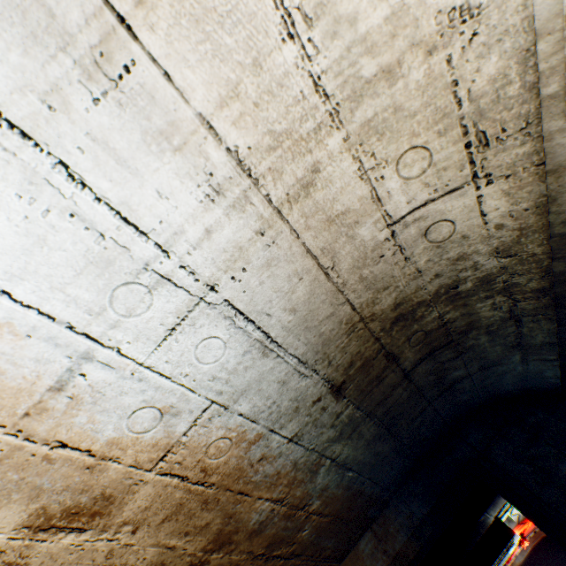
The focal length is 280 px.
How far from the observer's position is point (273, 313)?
1.11 meters

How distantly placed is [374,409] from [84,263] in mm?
1625

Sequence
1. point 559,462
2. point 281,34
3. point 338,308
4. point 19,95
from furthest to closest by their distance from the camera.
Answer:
point 559,462 → point 338,308 → point 281,34 → point 19,95

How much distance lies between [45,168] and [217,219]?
421 mm

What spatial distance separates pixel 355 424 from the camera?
1.64m

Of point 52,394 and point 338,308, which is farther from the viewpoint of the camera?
point 338,308

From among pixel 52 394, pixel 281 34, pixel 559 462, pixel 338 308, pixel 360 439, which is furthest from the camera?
pixel 559 462

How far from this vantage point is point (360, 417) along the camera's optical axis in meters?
1.64

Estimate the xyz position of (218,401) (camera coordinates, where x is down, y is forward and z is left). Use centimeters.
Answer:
(47, 112, 25)

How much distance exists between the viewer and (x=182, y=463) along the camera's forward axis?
1.13 m

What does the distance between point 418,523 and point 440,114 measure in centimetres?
257

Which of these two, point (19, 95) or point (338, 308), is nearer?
point (19, 95)

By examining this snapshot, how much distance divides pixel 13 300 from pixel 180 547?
131 cm

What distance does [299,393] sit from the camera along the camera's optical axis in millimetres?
1323

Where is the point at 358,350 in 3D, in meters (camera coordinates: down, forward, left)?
(0.34, 1.42, -0.38)

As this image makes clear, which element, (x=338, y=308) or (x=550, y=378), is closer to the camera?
(x=338, y=308)

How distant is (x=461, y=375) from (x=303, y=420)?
1.20 meters

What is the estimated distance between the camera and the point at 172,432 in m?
1.06

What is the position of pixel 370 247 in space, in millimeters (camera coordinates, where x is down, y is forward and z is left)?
(-146, 1157, -360)

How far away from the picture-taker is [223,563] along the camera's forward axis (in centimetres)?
147

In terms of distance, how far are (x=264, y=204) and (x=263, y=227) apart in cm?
8

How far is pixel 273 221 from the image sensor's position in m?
0.96

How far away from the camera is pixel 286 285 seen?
108 cm
